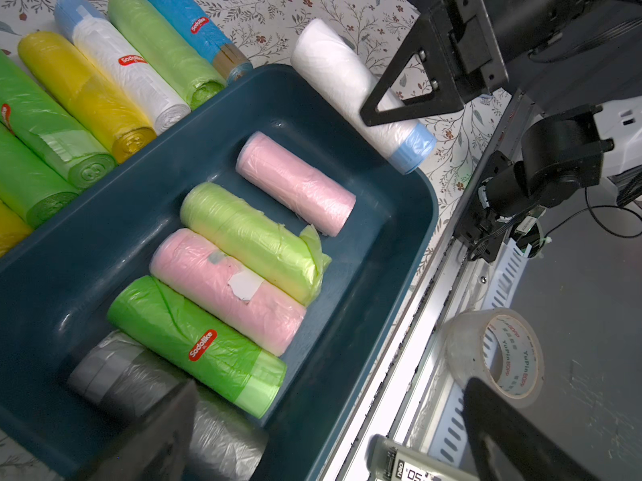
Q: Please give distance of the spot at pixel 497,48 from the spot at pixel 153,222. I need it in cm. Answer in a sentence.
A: The distance separating the spot at pixel 497,48 and the spot at pixel 153,222 is roughly 30.9 centimeters.
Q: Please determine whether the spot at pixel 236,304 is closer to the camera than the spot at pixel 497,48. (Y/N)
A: N
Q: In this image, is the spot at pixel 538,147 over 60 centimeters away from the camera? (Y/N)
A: N
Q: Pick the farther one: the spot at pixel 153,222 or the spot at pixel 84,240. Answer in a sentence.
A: Of the spot at pixel 153,222 and the spot at pixel 84,240, the more distant from the viewpoint is the spot at pixel 153,222.
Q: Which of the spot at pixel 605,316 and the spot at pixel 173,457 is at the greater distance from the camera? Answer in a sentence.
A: When the spot at pixel 605,316 and the spot at pixel 173,457 are compared by camera distance, the farther is the spot at pixel 605,316.
